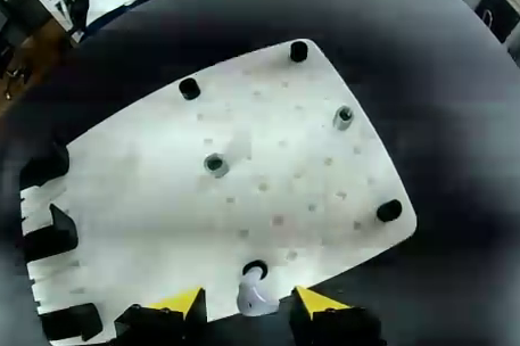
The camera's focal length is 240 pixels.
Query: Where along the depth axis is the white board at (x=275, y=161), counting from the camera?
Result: Roughly 13.5 centimetres
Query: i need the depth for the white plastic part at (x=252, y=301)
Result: Roughly 9.1 centimetres
